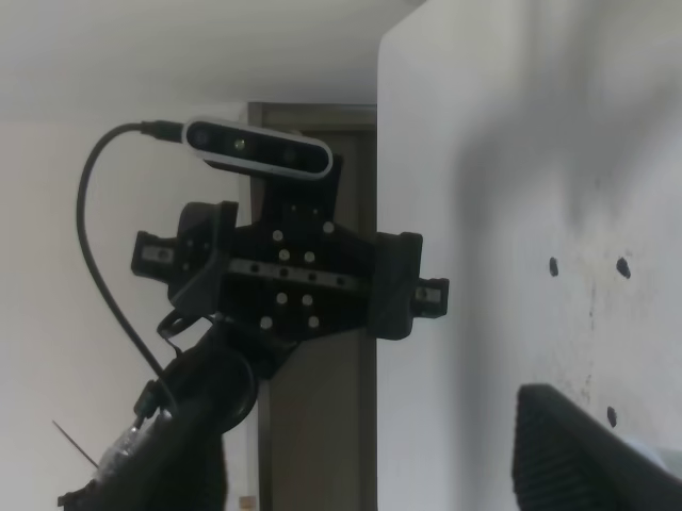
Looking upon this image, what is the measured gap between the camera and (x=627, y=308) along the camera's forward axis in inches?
12.50

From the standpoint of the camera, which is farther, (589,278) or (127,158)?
(127,158)

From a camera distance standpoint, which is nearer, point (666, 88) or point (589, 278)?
point (666, 88)

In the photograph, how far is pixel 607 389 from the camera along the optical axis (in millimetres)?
333

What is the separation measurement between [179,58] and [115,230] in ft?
2.088

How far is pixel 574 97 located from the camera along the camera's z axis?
36.2cm

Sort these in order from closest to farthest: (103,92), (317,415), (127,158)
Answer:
1. (103,92)
2. (127,158)
3. (317,415)

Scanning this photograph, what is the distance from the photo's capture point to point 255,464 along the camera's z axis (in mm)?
2047

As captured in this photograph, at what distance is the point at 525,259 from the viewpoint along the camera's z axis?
1.377ft

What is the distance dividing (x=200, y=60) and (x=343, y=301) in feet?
2.718

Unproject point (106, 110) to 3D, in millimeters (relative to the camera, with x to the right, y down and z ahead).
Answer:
(-553, -356, 1533)

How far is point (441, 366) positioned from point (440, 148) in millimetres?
197

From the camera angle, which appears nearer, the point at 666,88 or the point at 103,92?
the point at 666,88

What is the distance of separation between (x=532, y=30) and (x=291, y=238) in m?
0.207

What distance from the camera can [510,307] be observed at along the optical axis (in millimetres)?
443

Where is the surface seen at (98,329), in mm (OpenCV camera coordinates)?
(-612, 175, 1643)

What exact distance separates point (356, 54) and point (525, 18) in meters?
0.668

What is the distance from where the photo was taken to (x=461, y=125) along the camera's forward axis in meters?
0.530

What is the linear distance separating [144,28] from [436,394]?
65.4 cm

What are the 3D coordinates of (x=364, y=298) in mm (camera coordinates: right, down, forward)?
(15, 22, 369)

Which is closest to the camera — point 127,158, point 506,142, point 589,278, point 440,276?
point 589,278

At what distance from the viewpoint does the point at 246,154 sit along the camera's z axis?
33.8 centimetres

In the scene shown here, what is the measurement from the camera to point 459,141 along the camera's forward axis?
21.07 inches
